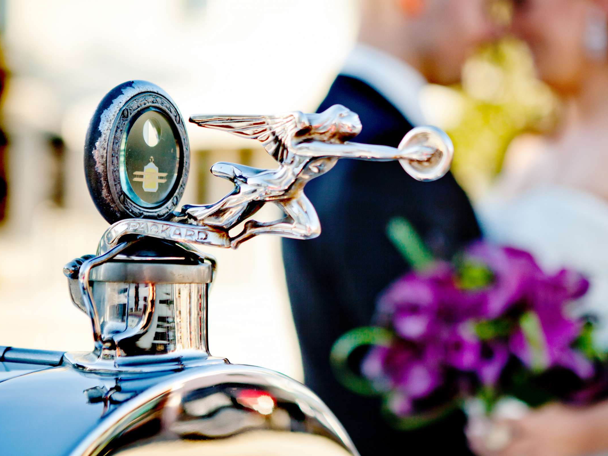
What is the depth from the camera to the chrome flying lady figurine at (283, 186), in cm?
129.0
